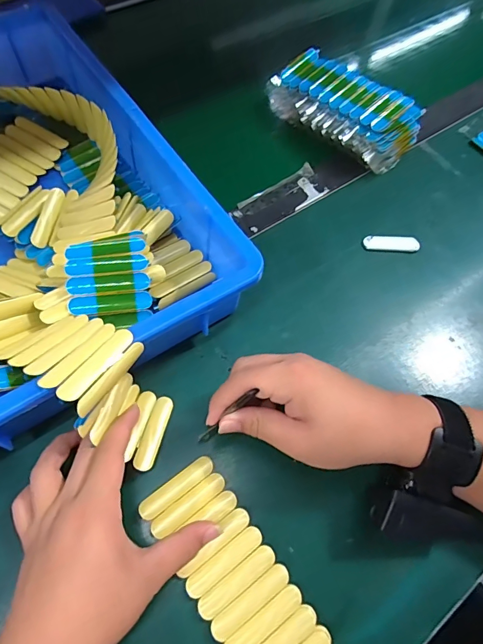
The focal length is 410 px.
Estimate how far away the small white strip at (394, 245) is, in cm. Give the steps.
Edge pixels: (361, 242), (420, 245)
Physical span ≈ 6.3 cm
Span in pixels = √((420 − 361)² + (245 − 242)²) = 59 px
Distance = focal length × physical span / span in pixels = 410 × 6.3 / 59 = 43.8 cm
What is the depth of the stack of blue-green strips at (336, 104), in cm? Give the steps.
Edge pixels: (281, 70), (413, 145)
Physical span ≈ 18.1 cm
Span in pixels = √((413 − 281)² + (145 − 70)²) = 152 px
Distance = focal length × physical span / span in pixels = 410 × 18.1 / 152 = 48.8 cm
